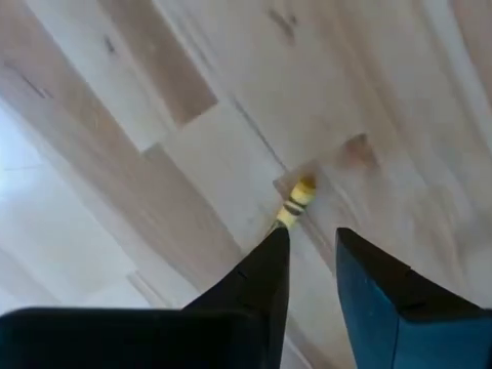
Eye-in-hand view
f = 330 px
* **measured fingertip distance to the yellow crayon at pixel <295, 201>:** 0.036 m
